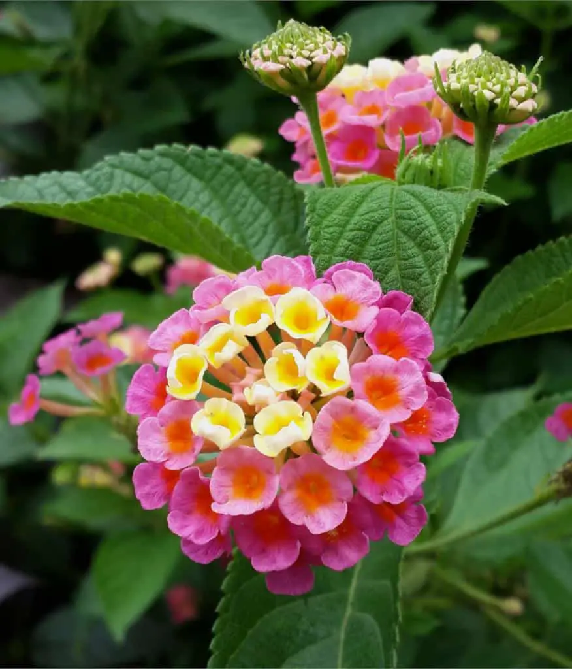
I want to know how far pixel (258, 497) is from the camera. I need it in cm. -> 12.3cm
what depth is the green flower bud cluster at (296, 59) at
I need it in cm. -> 13.5cm
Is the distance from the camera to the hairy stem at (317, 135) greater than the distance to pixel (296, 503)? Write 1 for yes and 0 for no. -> 1
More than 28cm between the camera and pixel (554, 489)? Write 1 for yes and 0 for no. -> 0
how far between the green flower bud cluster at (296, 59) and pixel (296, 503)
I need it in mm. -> 51mm
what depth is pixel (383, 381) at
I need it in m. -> 0.125m
